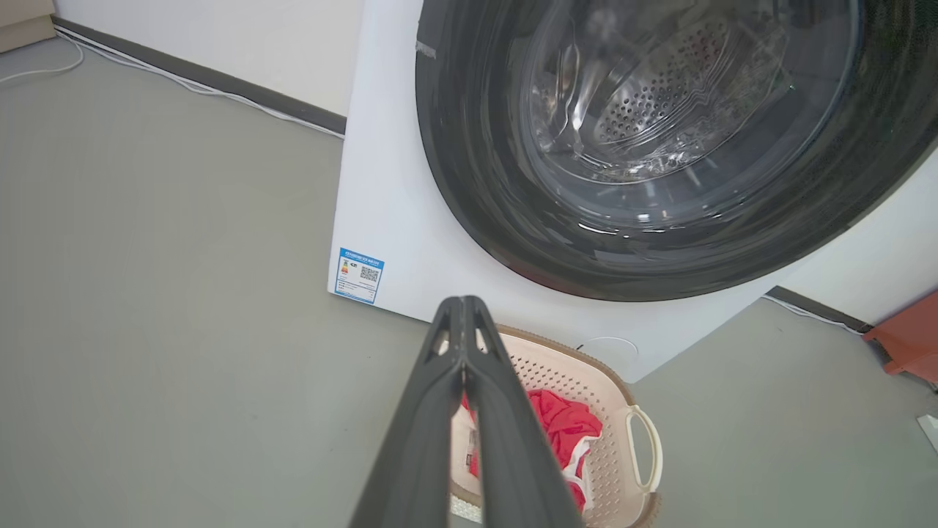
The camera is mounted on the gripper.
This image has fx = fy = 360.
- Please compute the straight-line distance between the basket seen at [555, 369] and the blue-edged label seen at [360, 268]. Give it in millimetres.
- 361 mm
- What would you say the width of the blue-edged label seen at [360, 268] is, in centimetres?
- 6.7 cm
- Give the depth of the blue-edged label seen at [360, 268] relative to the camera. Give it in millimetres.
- 571 mm
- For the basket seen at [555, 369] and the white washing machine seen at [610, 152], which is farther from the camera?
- the basket
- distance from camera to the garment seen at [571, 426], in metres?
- 0.542 m
